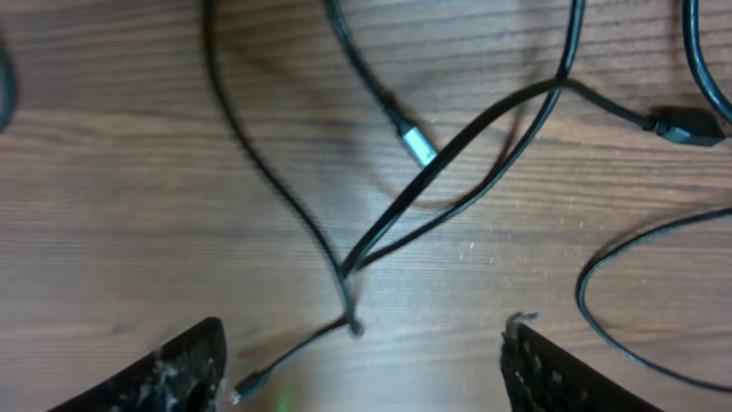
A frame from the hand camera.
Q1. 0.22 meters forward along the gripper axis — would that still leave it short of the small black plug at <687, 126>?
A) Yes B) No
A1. B)

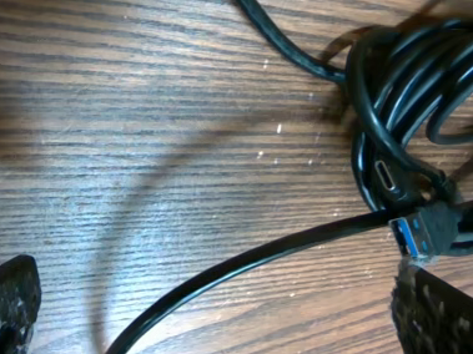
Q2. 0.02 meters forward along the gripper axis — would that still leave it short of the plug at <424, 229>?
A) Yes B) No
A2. A)

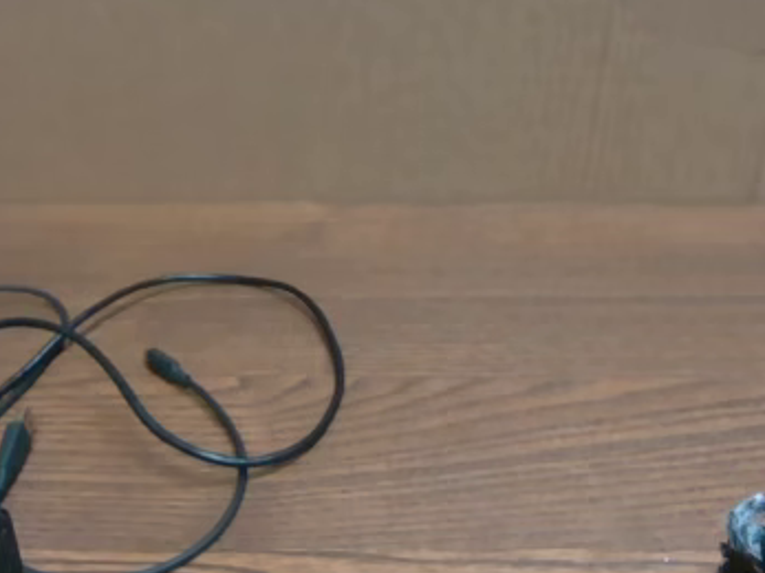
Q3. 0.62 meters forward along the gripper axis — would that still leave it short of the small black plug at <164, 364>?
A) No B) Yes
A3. A)

